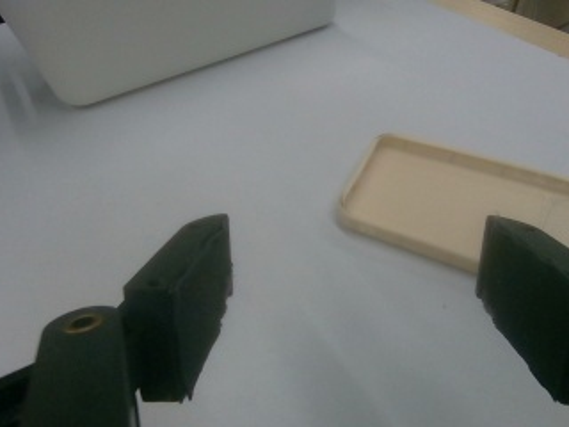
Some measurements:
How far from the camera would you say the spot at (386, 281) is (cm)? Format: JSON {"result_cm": 19.5}
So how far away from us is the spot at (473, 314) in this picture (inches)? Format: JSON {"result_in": 7.0}
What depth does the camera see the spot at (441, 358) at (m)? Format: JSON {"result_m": 0.167}
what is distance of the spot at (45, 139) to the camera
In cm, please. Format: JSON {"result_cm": 29.5}
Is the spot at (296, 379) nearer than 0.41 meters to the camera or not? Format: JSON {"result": true}
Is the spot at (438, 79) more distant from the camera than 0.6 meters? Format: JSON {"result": false}
